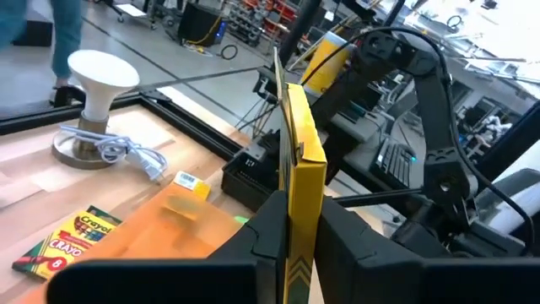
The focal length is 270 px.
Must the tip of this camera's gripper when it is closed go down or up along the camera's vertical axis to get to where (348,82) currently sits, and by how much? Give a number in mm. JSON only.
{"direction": "up", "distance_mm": 152}

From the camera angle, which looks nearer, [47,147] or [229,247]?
[229,247]

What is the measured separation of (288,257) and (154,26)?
15.802 feet

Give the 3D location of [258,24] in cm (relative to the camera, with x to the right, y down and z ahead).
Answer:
(-23.7, -224.6, 468.1)

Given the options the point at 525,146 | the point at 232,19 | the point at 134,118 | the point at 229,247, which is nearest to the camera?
the point at 229,247

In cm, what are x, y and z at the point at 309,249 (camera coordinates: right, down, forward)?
(1.2, 3.1, 8.8)

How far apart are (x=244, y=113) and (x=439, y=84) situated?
2829 mm

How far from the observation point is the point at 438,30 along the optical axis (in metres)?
4.11

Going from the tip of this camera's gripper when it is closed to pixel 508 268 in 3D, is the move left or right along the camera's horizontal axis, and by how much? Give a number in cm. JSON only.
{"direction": "right", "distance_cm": 2.0}

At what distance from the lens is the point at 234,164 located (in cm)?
59.7

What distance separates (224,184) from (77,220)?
25.7 cm

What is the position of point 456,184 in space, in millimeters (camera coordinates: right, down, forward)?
(248, 40, 365)

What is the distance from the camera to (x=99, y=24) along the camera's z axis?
129.62 inches

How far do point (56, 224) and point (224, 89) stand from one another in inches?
128.03

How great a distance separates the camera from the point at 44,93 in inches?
73.63

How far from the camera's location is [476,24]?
3.94 metres

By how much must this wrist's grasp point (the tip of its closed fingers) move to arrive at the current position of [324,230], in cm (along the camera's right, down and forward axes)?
(0.5, 0.3, -3.0)

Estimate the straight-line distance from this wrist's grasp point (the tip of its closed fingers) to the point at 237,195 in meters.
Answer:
0.46

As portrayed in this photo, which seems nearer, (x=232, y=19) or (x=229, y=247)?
(x=229, y=247)

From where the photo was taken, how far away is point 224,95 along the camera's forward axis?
3.30m

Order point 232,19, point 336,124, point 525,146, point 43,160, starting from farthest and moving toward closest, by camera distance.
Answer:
point 232,19 → point 336,124 → point 525,146 → point 43,160

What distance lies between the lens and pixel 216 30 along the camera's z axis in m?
4.20

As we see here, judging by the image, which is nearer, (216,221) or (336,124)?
(216,221)

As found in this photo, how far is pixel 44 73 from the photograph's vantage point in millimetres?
2046

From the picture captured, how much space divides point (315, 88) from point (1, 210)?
0.84 m

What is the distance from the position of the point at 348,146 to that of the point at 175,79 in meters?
2.64

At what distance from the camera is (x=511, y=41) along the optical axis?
386.0 centimetres
